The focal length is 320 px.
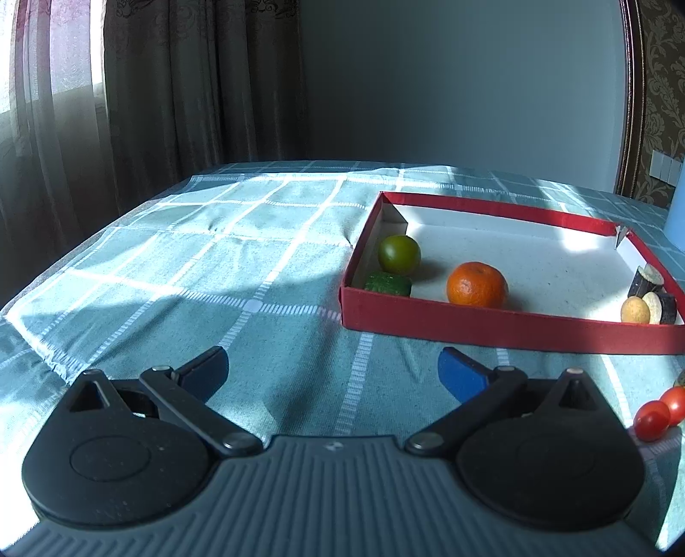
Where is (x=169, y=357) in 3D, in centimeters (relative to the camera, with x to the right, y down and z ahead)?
(-10.9, 5.6, 18.6)

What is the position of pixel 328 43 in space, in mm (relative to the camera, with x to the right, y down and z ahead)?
(-22, -906, 1033)

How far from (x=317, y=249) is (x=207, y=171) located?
455mm

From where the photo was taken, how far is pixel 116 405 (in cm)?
6.5

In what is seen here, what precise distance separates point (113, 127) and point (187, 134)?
220mm

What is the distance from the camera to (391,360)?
0.608 ft

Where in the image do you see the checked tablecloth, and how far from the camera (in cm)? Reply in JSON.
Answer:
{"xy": [180, 274], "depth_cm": 27.5}

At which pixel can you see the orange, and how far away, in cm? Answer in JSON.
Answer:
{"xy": [477, 283], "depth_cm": 19.3}

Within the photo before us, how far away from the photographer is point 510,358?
0.177 meters

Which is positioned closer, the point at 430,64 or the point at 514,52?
the point at 514,52

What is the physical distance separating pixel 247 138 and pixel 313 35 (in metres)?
0.569

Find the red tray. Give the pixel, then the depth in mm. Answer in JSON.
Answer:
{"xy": [492, 327], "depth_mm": 176}

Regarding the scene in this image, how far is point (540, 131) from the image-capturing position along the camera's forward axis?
33.52 inches

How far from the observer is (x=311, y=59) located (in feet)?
3.589

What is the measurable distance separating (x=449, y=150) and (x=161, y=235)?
102.8cm

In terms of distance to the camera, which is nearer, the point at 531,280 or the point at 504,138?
the point at 531,280

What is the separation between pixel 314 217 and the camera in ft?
1.203

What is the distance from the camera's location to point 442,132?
103.1 cm

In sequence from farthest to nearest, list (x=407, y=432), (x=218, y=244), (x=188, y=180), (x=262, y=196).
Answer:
(x=188, y=180)
(x=262, y=196)
(x=218, y=244)
(x=407, y=432)

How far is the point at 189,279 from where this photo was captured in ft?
0.877
